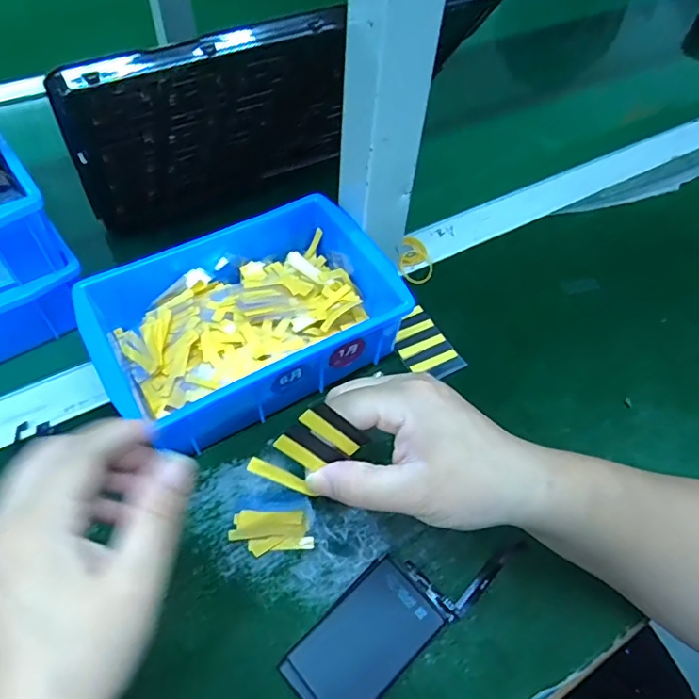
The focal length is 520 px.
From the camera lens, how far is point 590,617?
11.87 inches

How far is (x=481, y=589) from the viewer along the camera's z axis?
1.008ft

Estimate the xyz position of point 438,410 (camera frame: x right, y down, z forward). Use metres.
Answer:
(0.041, 0.028, 0.239)

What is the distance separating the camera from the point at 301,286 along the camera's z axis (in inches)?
15.80

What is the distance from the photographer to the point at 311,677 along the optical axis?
273mm

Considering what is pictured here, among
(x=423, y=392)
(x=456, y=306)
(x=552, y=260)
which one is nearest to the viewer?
(x=423, y=392)

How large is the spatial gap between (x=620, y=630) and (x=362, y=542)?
0.154 meters

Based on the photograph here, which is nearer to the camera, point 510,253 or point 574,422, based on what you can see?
point 574,422

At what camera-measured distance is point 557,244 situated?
49.6 centimetres

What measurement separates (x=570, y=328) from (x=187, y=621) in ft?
1.144

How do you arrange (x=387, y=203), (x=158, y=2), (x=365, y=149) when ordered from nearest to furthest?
(x=365, y=149) → (x=387, y=203) → (x=158, y=2)

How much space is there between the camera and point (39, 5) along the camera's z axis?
69.8cm

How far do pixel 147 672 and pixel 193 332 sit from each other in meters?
0.205

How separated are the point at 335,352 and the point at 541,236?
25.9 centimetres

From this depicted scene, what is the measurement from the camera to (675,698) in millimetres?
479

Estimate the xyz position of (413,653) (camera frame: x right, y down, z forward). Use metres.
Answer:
(0.034, 0.164, 0.282)

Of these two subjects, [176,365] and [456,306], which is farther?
[456,306]

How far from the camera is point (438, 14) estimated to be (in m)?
0.289

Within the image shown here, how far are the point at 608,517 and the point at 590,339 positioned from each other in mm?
213

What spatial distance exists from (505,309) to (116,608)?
349mm

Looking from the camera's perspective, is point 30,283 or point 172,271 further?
point 172,271

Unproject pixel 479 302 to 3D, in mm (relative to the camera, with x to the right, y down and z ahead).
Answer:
(110, -39, 441)

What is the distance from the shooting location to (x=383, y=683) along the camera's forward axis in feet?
0.900
